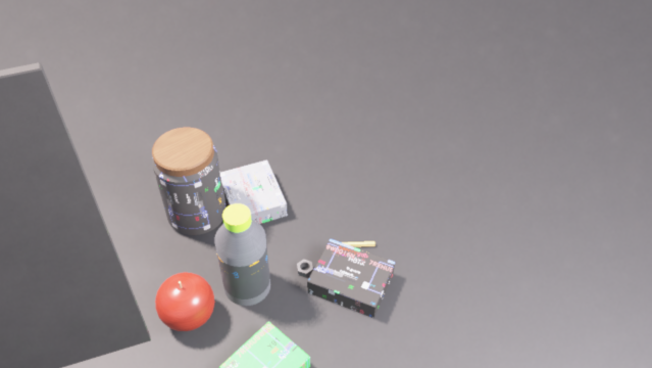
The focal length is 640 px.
**Question:** i need the depth for the bottle seen at column 243, row 257
**Answer:** 71.5 cm

**Question:** i need the depth for the box seen at column 255, row 191
**Answer:** 87.6 cm

**Question:** i need the depth for the spot at pixel column 48, row 232
**Answer:** 50.7 cm

**Question:** i need the depth for the spot at pixel column 237, row 229
**Answer:** 69.8 cm

**Question:** i need the depth for the jar seen at column 189, row 180
**Answer:** 77.5 cm

